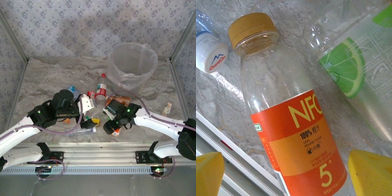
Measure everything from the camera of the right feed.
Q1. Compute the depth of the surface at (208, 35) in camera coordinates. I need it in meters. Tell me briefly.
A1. In camera coordinates, the surface at (208, 35) has a depth of 0.130 m.

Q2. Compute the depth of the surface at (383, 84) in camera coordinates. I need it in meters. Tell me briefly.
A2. In camera coordinates, the surface at (383, 84) has a depth of 0.103 m.

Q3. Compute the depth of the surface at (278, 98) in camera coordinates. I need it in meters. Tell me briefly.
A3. In camera coordinates, the surface at (278, 98) has a depth of 0.113 m.

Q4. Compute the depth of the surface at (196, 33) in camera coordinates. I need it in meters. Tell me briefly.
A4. In camera coordinates, the surface at (196, 33) has a depth of 0.125 m.

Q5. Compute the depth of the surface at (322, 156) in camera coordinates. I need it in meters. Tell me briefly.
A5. In camera coordinates, the surface at (322, 156) has a depth of 0.115 m.

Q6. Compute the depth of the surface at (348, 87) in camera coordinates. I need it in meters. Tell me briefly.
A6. In camera coordinates, the surface at (348, 87) has a depth of 0.113 m.

